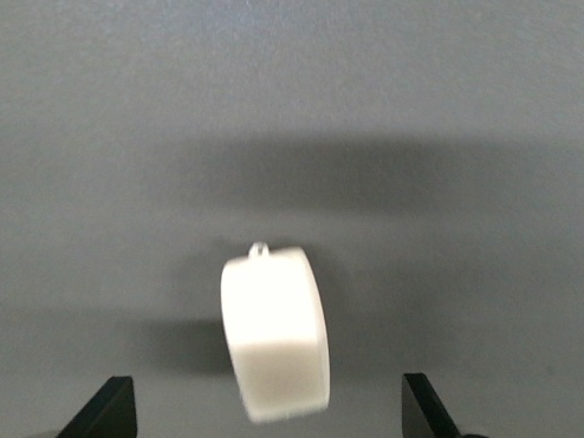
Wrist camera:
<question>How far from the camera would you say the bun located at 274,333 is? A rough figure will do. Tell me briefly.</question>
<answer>About 16 cm.</answer>
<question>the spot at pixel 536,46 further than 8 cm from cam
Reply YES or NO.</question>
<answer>YES.</answer>
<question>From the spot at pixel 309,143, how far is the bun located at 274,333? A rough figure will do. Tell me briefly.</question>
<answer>I'd say 7 cm.</answer>
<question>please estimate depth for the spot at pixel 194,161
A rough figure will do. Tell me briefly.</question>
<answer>The depth is 18 cm.</answer>
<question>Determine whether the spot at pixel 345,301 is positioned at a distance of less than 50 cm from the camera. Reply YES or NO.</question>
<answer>YES.</answer>
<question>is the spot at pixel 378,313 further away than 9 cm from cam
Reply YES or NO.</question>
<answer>YES.</answer>
